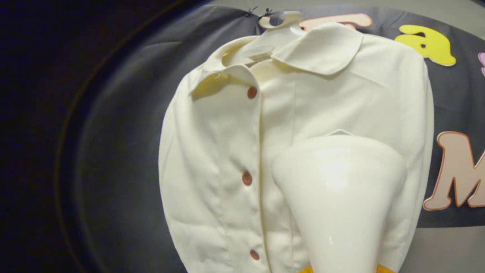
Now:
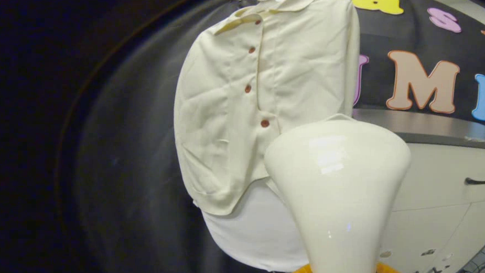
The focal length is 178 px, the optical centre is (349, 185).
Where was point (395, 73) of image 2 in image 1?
[441, 165]
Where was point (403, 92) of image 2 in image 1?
[444, 189]
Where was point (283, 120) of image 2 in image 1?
out of view
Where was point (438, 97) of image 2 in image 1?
[480, 190]
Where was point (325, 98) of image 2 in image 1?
out of view
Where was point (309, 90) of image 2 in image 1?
out of view
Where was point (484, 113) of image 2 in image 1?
out of view
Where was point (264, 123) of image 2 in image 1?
out of view
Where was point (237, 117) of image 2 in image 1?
out of view
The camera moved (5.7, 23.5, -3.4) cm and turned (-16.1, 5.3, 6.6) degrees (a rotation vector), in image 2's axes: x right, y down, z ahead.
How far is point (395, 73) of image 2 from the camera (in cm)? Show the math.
Same point in image 1: (441, 165)
Lens distortion: too large to triangulate
Depth by eye ~ 52.6 cm
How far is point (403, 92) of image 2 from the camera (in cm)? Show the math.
Same point in image 1: (444, 189)
Lens distortion: too large to triangulate
Depth by eye ~ 57.3 cm
